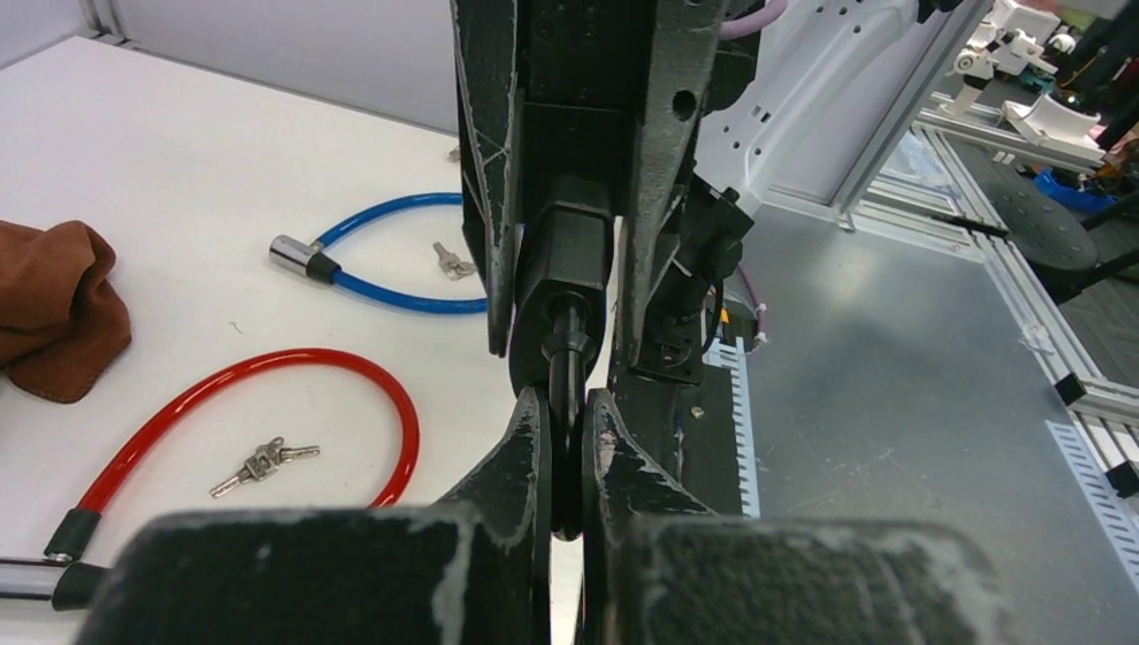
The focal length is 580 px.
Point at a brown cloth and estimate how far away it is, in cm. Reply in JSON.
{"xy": [65, 321], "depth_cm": 40.2}
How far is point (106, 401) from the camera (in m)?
0.402
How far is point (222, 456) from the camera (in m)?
0.394
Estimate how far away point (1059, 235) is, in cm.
122.8
